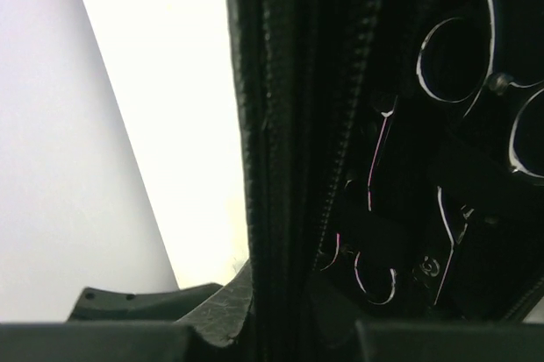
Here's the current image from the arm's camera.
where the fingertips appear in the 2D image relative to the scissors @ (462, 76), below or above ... Below.
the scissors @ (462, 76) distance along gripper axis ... 1.1 cm.
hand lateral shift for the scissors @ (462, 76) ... 5.0 cm right.
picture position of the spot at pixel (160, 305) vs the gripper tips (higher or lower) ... Lower.
